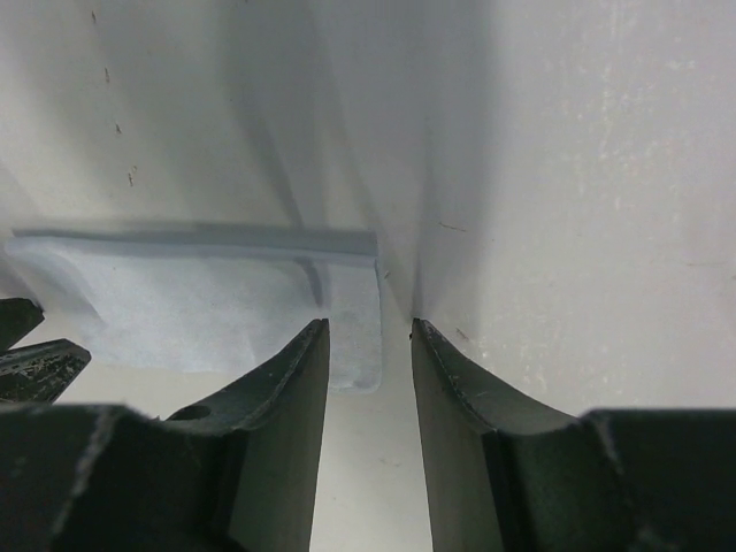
I want to know how far the spot at (x=183, y=248) is from the camera.
Answer: 15.6 centimetres
what is distance between the cloth near (x=196, y=305) and the spot at (x=680, y=70)
Answer: 16.2 centimetres
Depth check: which is nearer the camera, the cloth near (x=196, y=305) or the spot at (x=277, y=461)?
Answer: the spot at (x=277, y=461)
is the spot at (x=680, y=70) more distant from the lens than the spot at (x=209, y=112)
Answer yes or no.
Answer: no
what is distance of the spot at (x=397, y=198) to the camera
Answer: 12.8 centimetres
